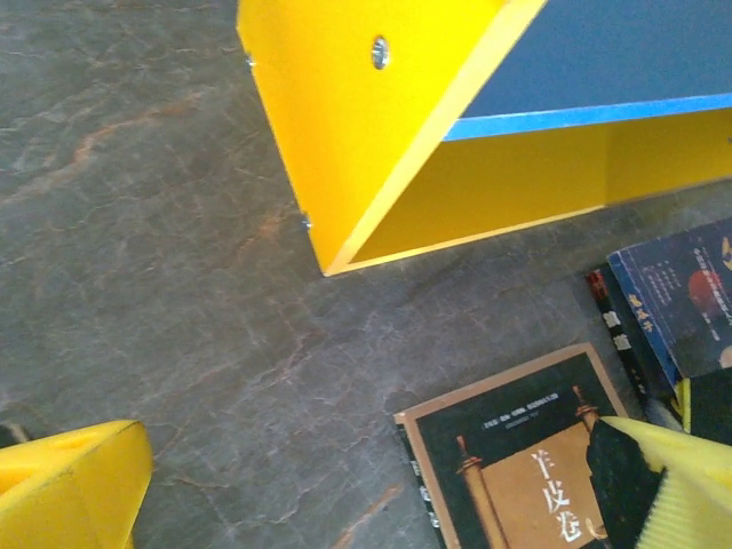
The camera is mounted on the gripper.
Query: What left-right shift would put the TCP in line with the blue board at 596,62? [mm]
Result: Estimate: 100 millimeters right.
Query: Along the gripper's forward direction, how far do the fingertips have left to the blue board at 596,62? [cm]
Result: About 15.0 centimeters, forward only.
